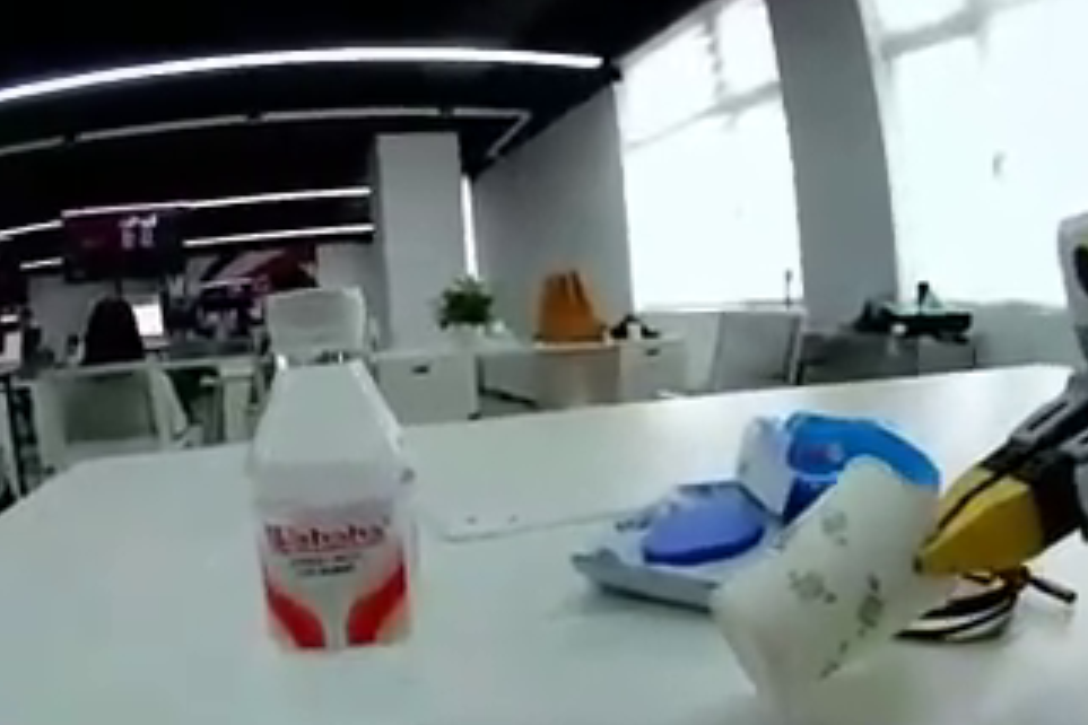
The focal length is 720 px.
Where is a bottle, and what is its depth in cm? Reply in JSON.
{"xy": [327, 462], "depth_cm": 21.7}
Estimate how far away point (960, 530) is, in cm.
20.6
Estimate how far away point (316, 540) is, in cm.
21.7
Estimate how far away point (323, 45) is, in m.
3.993
